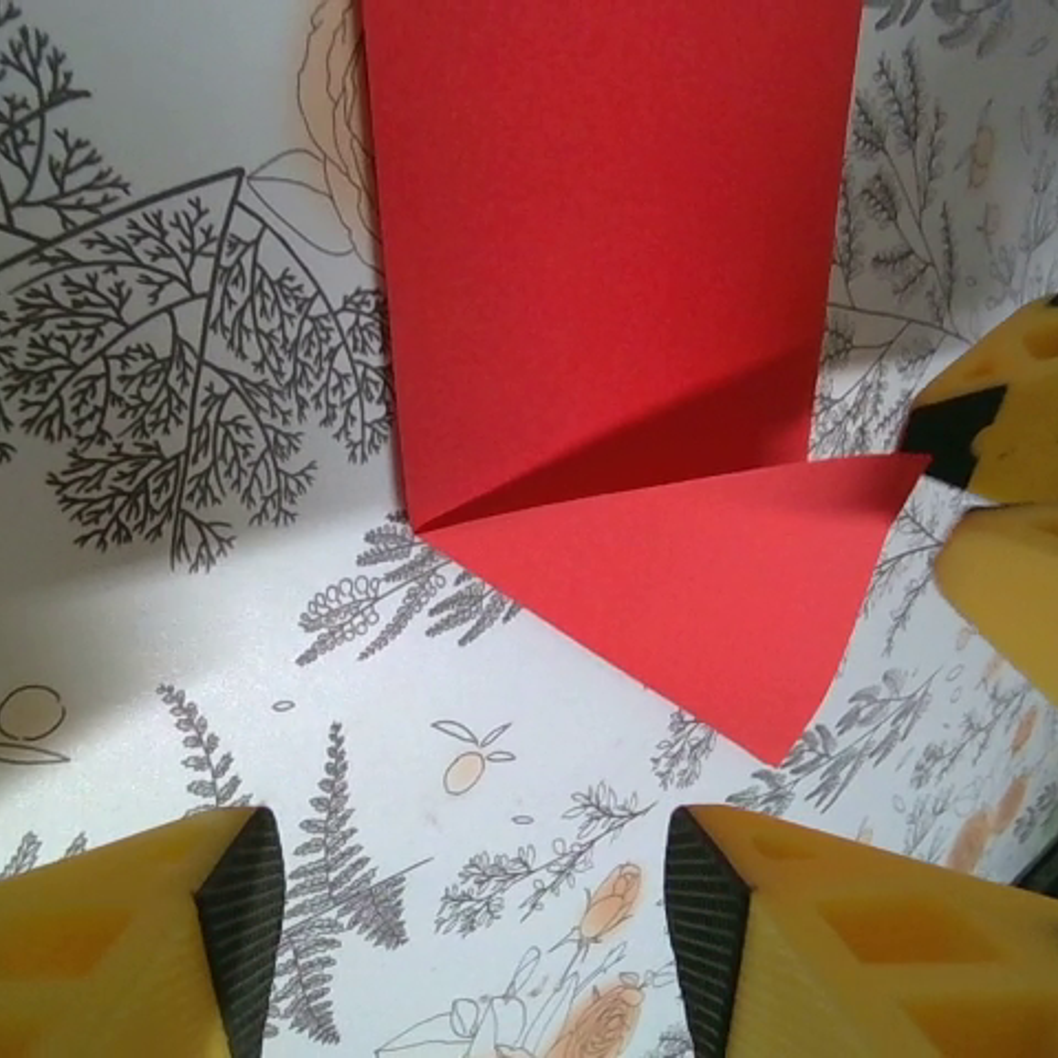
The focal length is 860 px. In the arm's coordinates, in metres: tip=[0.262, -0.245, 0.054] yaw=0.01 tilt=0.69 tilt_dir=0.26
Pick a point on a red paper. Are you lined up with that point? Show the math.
Red paper: pixel (609, 177)
Where the gripper would land if it went straight down: (297, 708)
Gap right in the image: about 0.056 m
Gap up in the image: about 0.073 m
Image right, in the arm's axes = (cos(yaw), sin(yaw)) = (cos(0.01), sin(0.01)) = (1.000, 0.010)
Image up, in the arm's axes = (-sin(yaw), cos(yaw)) = (-0.010, 1.000)
Move = gap right * image right + gap up * image up = 0.056 * (1.000, 0.010) + 0.073 * (-0.010, 1.000) = (0.055, 0.074) m
Goal = tip + move = (0.262, -0.245) + (0.055, 0.074) = (0.317, -0.171) m
Length of the move = sqrt(0.055^2 + 0.074^2) = 0.092 m
Lined up (within 0.02 m)? 0.092 >= 0.02, so no
